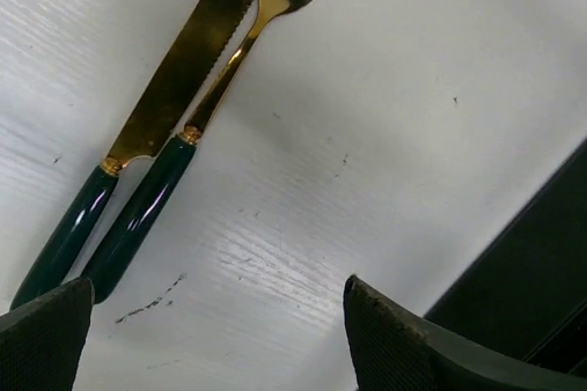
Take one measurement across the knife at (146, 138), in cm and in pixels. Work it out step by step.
Actual size ≈ 1.5 cm
Edge pixels: (125, 125), (161, 147)
Size in the image = √((161 − 125)² + (147 − 125)²) = 42 px
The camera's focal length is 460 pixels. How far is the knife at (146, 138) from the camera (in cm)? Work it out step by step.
Depth = focal length × actual size / size in the image = 460 × 1.5 / 42 = 16.4 cm
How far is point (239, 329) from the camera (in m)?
0.220
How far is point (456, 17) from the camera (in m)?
0.164
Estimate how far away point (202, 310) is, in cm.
21.1
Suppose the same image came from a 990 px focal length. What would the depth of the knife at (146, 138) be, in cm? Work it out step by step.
Depth = focal length × actual size / size in the image = 990 × 1.5 / 42 = 35.4 cm
